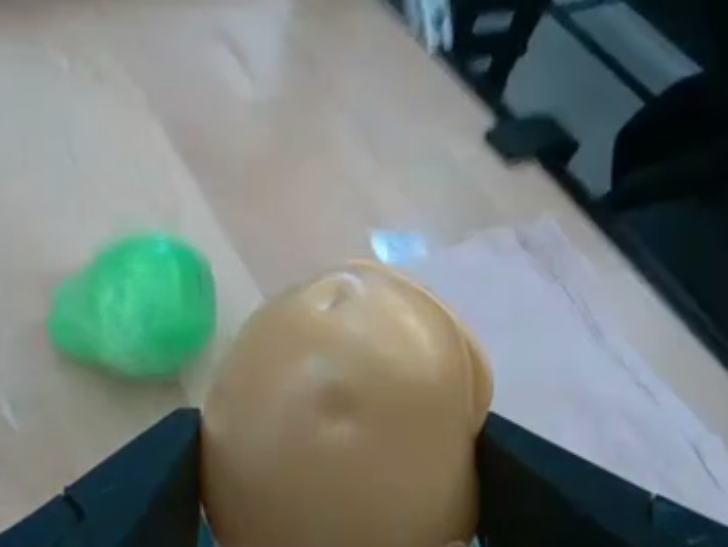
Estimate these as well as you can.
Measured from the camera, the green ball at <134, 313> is 8.5 inches away.
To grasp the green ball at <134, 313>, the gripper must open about 2.3 inches.
